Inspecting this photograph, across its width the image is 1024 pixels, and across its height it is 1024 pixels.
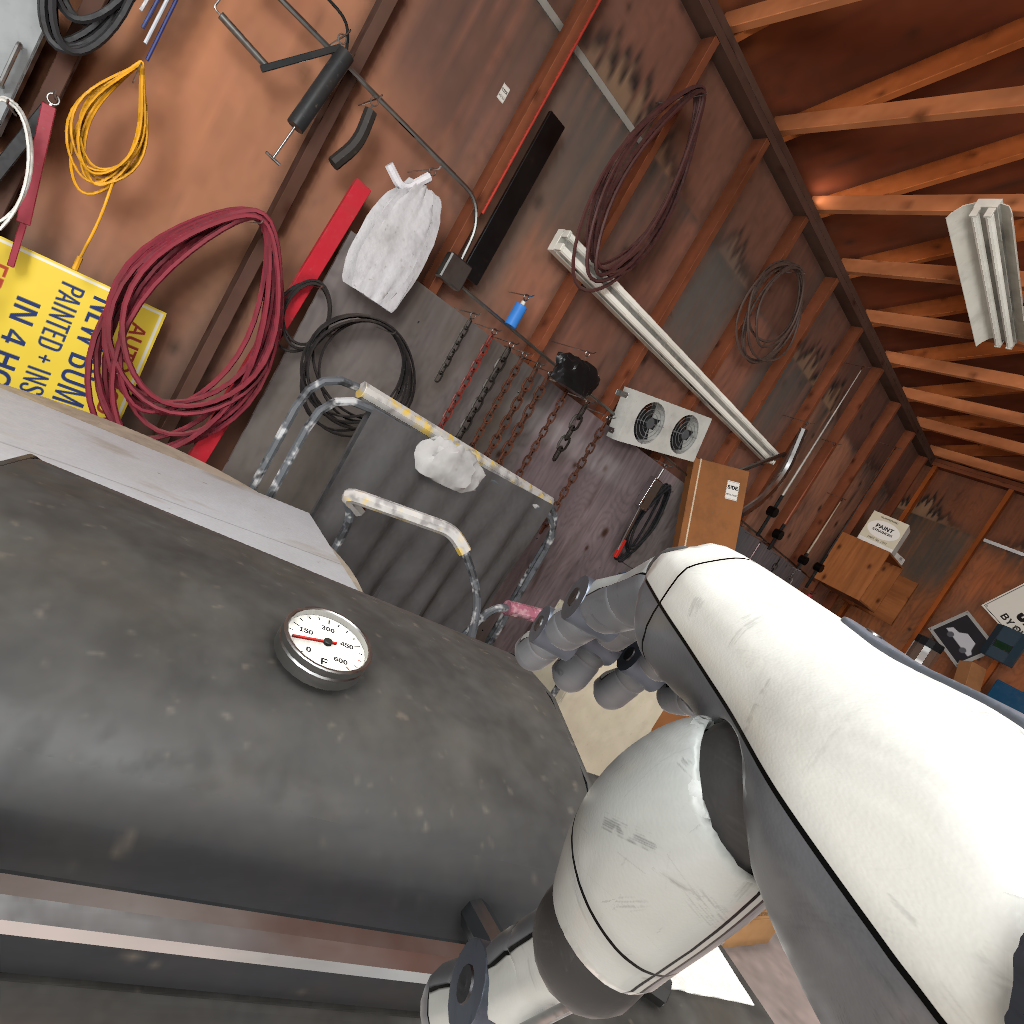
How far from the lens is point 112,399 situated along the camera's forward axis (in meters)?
1.779

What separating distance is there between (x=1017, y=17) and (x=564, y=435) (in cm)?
252.8

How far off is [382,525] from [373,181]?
1.274 metres

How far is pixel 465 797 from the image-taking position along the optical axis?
1.423 ft

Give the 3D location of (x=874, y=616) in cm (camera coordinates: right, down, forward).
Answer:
(363.6, 104.8, 585.1)

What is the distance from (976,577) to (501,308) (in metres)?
5.487

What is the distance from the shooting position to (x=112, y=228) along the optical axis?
71.13 inches

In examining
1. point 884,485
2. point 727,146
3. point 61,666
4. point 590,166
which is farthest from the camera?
point 884,485

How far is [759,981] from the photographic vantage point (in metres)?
2.179

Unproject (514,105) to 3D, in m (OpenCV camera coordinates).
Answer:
(0.010, -1.626, 2.333)

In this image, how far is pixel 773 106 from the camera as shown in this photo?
10.004ft

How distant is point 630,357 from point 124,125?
7.597 feet

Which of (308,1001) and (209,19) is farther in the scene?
(209,19)

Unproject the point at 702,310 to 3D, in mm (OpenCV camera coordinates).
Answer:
(1105, -1169, 3385)

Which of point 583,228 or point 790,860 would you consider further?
point 583,228

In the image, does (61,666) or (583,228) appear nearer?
(61,666)

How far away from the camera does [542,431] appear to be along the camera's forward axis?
294.2 centimetres

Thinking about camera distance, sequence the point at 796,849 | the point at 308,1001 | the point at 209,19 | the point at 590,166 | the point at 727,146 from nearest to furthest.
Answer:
the point at 796,849 → the point at 308,1001 → the point at 209,19 → the point at 590,166 → the point at 727,146

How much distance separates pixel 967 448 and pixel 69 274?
7.101 metres

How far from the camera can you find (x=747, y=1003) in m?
0.603

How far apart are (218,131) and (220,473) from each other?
1.090 metres

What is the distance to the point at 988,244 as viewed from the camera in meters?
2.927

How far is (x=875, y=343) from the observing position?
4.421 meters
